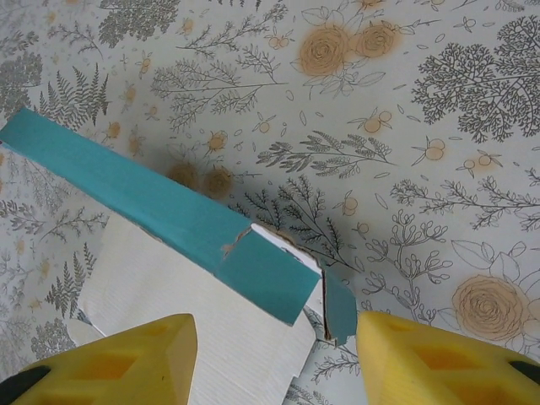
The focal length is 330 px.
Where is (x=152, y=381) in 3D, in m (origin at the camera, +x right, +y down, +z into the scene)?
(-0.023, 0.035, 0.063)

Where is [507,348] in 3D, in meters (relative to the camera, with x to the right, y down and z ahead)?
(0.141, 0.087, 0.195)

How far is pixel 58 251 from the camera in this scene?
0.38m

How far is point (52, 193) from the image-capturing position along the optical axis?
1.285 ft

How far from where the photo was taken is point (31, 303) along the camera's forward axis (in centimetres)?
38.4

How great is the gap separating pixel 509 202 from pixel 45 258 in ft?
1.50

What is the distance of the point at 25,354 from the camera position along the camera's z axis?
377 millimetres

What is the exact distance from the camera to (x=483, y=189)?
0.21 metres

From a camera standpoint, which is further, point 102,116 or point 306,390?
point 102,116

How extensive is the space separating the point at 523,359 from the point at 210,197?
0.26 meters

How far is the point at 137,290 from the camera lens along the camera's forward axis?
1.037 ft

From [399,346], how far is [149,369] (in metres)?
0.05

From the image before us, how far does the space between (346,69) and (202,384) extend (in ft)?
0.94

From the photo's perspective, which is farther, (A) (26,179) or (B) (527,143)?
(A) (26,179)

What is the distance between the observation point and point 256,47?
0.29m

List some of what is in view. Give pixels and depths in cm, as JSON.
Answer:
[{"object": "paper box", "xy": [169, 295], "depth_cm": 30.2}]

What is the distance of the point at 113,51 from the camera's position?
37.7cm

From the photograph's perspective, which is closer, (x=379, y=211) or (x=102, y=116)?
(x=379, y=211)
